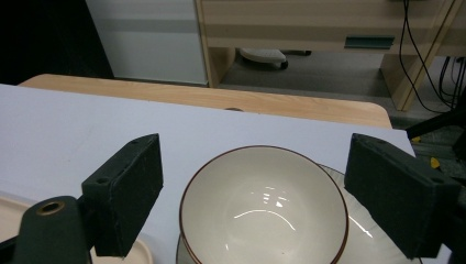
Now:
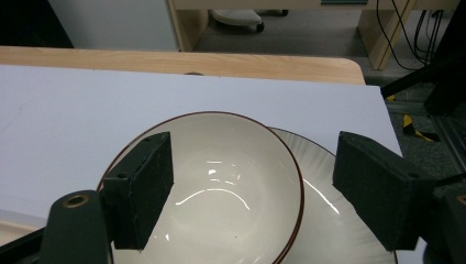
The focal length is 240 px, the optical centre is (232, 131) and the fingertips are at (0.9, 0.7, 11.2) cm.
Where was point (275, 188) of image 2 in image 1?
[319, 212]
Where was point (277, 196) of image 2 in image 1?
[322, 219]
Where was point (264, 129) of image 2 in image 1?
[309, 162]
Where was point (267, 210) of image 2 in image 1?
[312, 231]
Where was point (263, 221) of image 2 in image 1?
[307, 241]
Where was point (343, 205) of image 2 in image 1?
[378, 233]
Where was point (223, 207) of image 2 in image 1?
[270, 227]
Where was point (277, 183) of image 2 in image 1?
[321, 208]
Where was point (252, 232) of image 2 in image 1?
[297, 250]
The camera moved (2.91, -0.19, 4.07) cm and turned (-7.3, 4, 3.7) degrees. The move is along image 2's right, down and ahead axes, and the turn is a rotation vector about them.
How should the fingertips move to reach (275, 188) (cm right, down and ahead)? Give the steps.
In image 1: (319, 212)
Lens distortion: small
Corrected for the turn = (319, 212) rotated by (7.3, -4, -3.7) degrees = (302, 173)
Disparity in x = 302 - 275 = 27 px
Pixels from centre = 302 - 232 = 70 px
Depth = (focal length * move right - pixels from centre * move ahead) / disparity = (240 * 2.91 - 70 * 4.07) / 27 = (698.4 - 284.9) / 27 = 413.5 / 27 = 15.3 cm
Right of the camera = (x - centre x) * depth / focal length = (275 - 232) * 15.3 / 240 = 2.7 cm
Down from the camera = (y - centre y) * depth / focal length = (188 - 131) * 15.3 / 240 = 3.6 cm
From the fingertips = (right, down, depth) - fingertips = (2.7, 3.6, 15.3) - (0.9, 0.7, 11.2) = (1.8, 2.9, 4.1) cm
Would closing now pinch that exact spot? no
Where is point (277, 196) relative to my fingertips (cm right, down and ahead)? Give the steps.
In image 1: (322, 219)
Lens distortion: small
Corrected for the turn = (322, 219) rotated by (7.3, -4, -3.7) degrees = (305, 179)
Disparity in x = 305 - 277 = 28 px
Pixels from centre = 305 - 232 = 73 px
Depth = (focal length * move right - pixels from centre * move ahead) / disparity = (240 * 2.91 - 73 * 4.07) / 28 = (698.4 - 297.11) / 28 = 401.29 / 28 = 14.3 cm
Right of the camera = (x - centre x) * depth / focal length = (277 - 232) * 14.3 / 240 = 2.7 cm
Down from the camera = (y - centre y) * depth / focal length = (196 - 131) * 14.3 / 240 = 3.9 cm
From the fingertips = (right, down, depth) - fingertips = (2.7, 3.9, 14.3) - (0.9, 0.7, 11.2) = (1.8, 3.2, 3.1) cm
Would closing now pinch that exact spot? no
